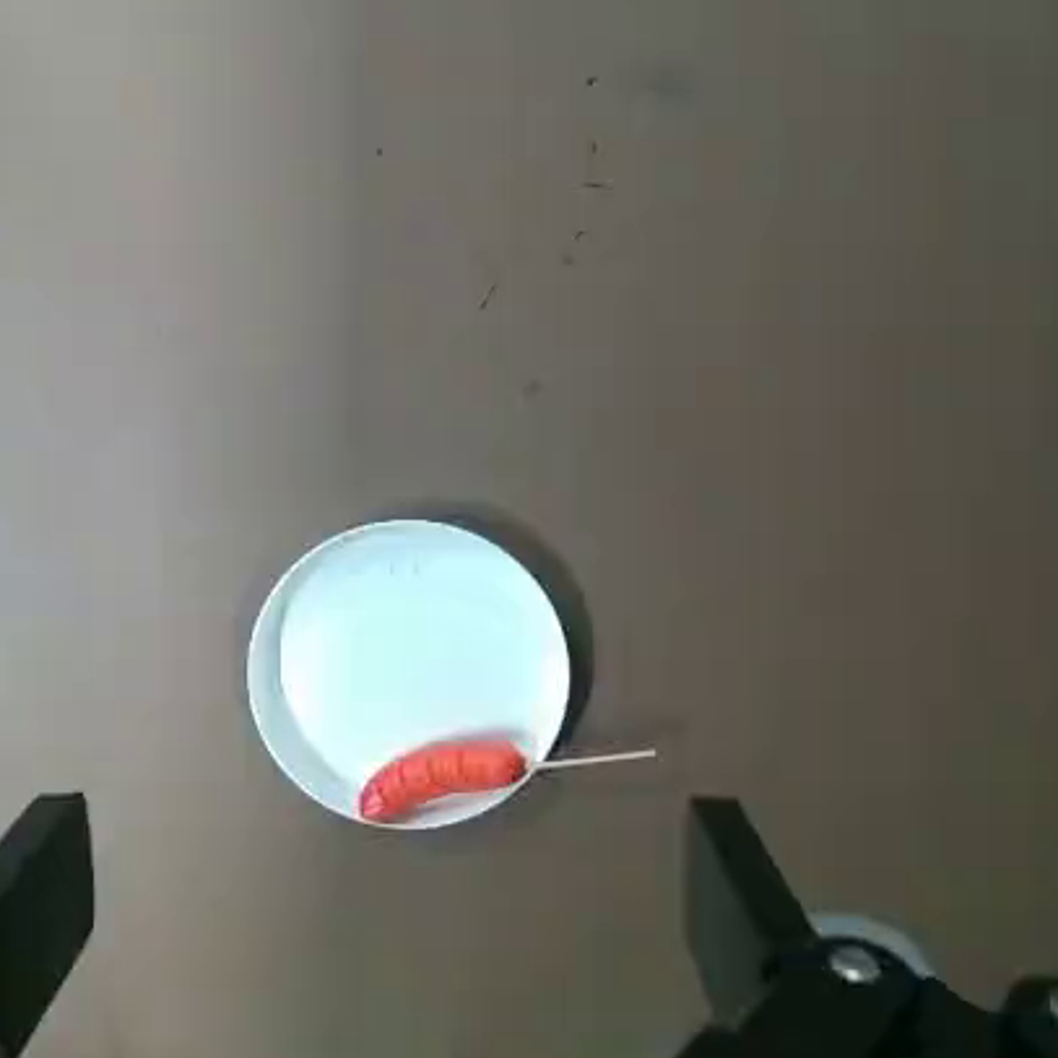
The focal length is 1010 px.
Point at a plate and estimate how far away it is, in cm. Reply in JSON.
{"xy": [404, 638], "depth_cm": 58.4}
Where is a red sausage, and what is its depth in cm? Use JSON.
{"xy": [456, 768], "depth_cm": 56.9}
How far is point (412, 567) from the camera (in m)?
0.579
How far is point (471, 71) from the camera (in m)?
0.551
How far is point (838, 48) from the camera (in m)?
0.548
